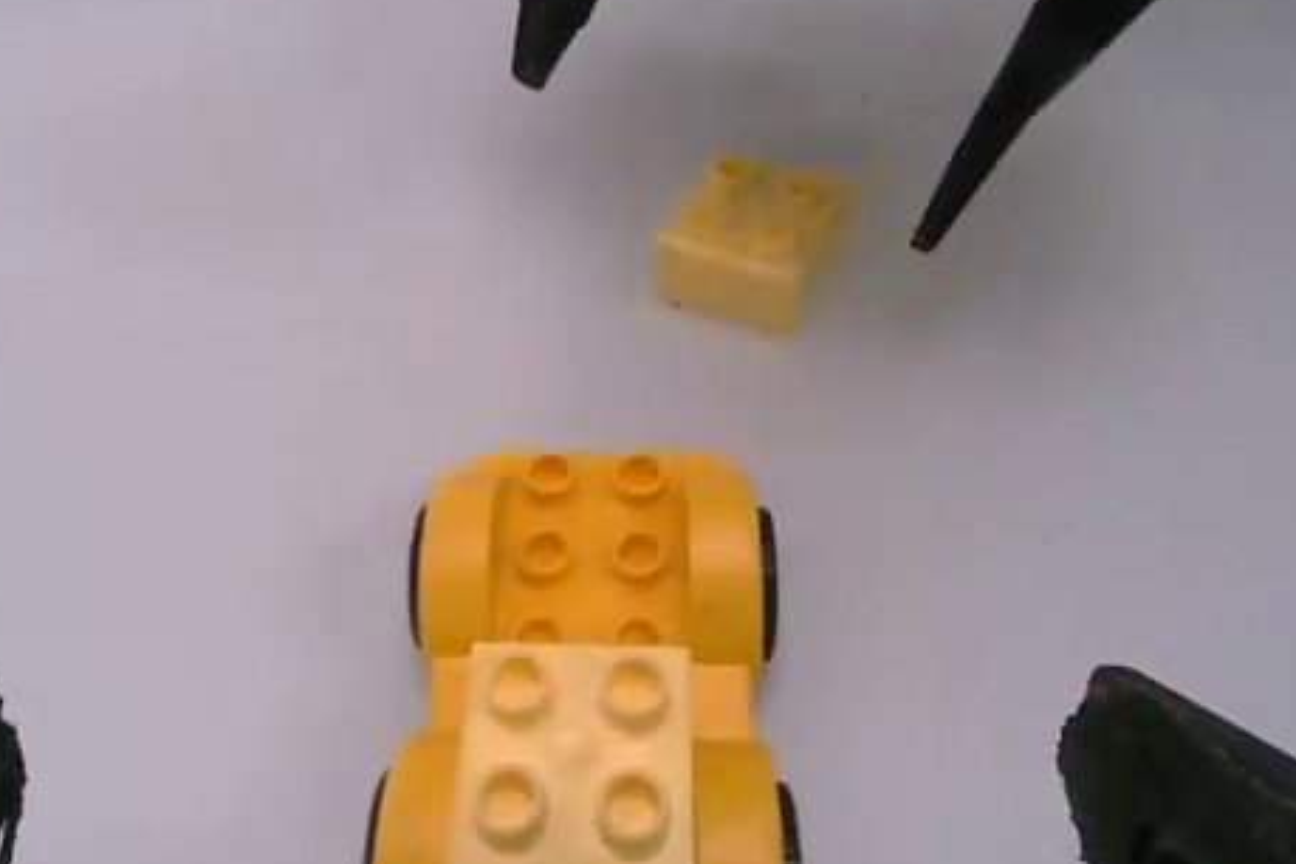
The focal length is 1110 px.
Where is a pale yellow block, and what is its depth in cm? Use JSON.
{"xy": [571, 820], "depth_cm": 14.4}
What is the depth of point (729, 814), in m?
0.147
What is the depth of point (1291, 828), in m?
0.068
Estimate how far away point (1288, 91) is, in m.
0.285
